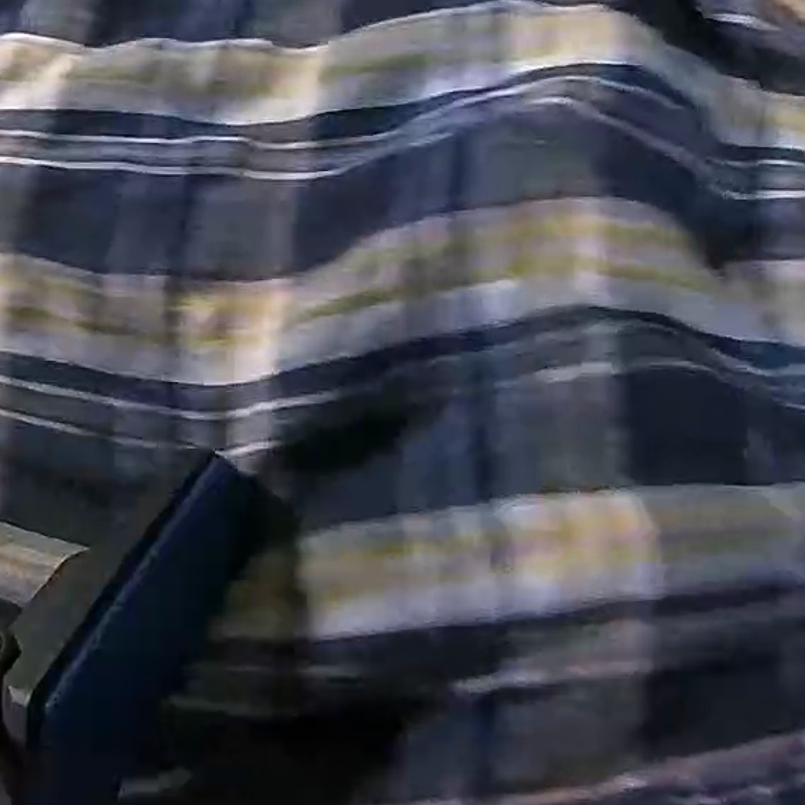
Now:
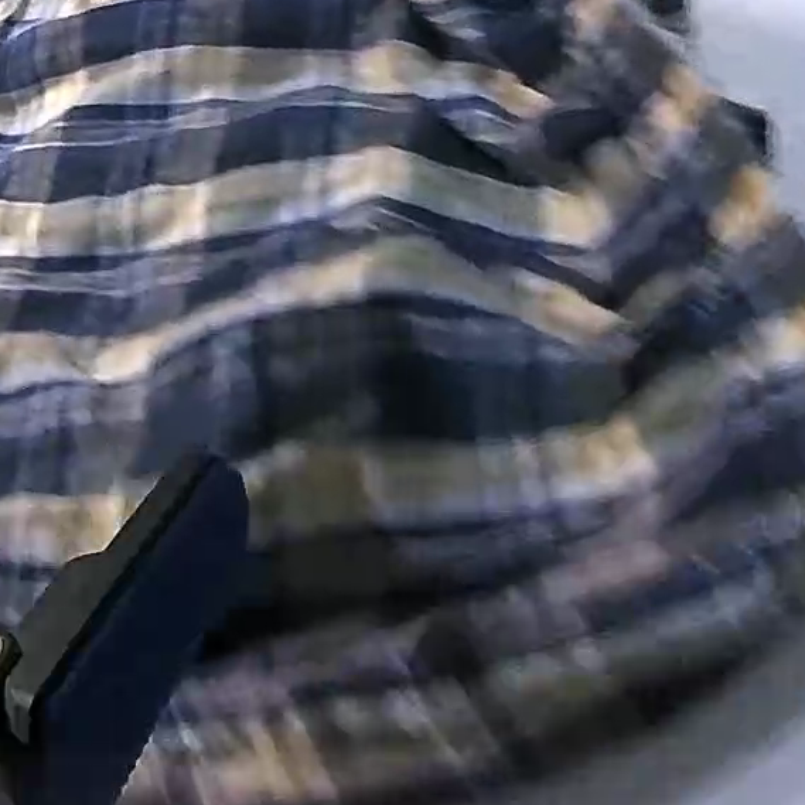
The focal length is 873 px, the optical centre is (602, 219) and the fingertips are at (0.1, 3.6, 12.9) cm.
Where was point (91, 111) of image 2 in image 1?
out of view
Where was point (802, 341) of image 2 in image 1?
out of view
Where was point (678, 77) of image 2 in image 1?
out of view
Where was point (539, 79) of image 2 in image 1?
out of view
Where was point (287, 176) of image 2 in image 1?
[441, 42]
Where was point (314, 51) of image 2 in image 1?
out of view
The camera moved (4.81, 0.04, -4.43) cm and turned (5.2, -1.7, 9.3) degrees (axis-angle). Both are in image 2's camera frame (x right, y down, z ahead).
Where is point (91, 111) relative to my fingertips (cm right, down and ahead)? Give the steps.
In image 1: out of view, so can't triangulate
Depth by eye ~ 20.0 cm
Right of the camera ~ -13.4 cm
Down from the camera ~ -2.8 cm
From the fingertips = (right, down, depth) - fingertips = (-13.4, -2.8, 20.0) - (0.1, 3.6, 12.9) = (-13.5, -6.4, 7.1) cm
Would the fingertips close on that exact spot? no
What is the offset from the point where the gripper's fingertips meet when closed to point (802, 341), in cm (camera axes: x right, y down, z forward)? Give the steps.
In image 1: out of view, so can't triangulate
Depth by eye ~ 13.7 cm
Right of the camera = (x - centre x) * depth / focal length = (802 - 602) * 13.7 / 873 = 3.1 cm
Down from the camera = (y - centre y) * depth / focal length = (341 - 219) * 13.7 / 873 = 1.9 cm
From the fingertips = (right, down, depth) - fingertips = (3.1, 1.9, 13.7) - (0.1, 3.6, 12.9) = (3.0, -1.7, 0.8) cm
Would the fingertips close on that exact spot? maybe
